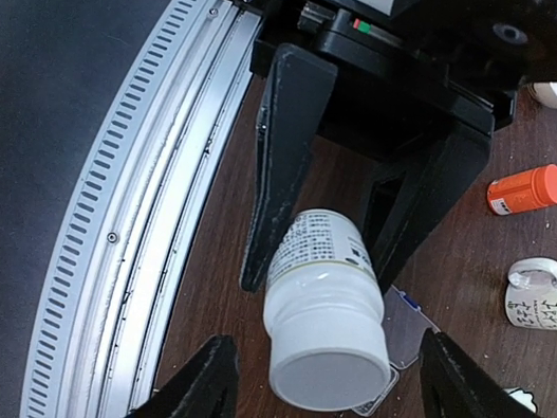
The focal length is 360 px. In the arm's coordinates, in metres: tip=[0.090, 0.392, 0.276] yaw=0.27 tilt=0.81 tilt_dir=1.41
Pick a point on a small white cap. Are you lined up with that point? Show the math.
Small white cap: pixel (329, 349)
Where the gripper would land if lowered vertically: (329, 353)
Error right in the picture ~ -0.010 m
Error up in the picture ~ 0.007 m
Picture right, in the arm's axes = (cos(yaw), sin(yaw)) = (cos(0.27), sin(0.27)) = (0.964, 0.267)
Picture up, in the arm's axes = (-sin(yaw), cos(yaw)) = (-0.267, 0.964)
Move = error right * picture right + error up * picture up = -0.010 * (0.964, 0.267) + 0.007 * (-0.267, 0.964) = (-0.012, 0.004) m
Goal = tip + move = (0.090, 0.392) + (-0.012, 0.004) = (0.078, 0.396) m
Length of the move = sqrt((-0.012)**2 + 0.004**2) = 0.013 m
Lined up (within 0.02 m)? 0.013 < 0.02, so yes
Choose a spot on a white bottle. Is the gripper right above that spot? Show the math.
White bottle: pixel (323, 306)
Where the gripper would land if lowered vertically: (329, 353)
Error right in the picture ~ -0.008 m
Error up in the picture ~ 0.016 m
Picture right, in the arm's axes = (cos(yaw), sin(yaw)) = (cos(0.27), sin(0.27)) = (0.964, 0.267)
Picture up, in the arm's axes = (-sin(yaw), cos(yaw)) = (-0.267, 0.964)
Move = error right * picture right + error up * picture up = -0.008 * (0.964, 0.267) + 0.016 * (-0.267, 0.964) = (-0.012, 0.013) m
Goal = tip + move = (0.090, 0.392) + (-0.012, 0.013) = (0.078, 0.405) m
Length of the move = sqrt((-0.012)**2 + 0.013**2) = 0.018 m
Lined up (within 0.02 m)? 0.018 < 0.02, so yes
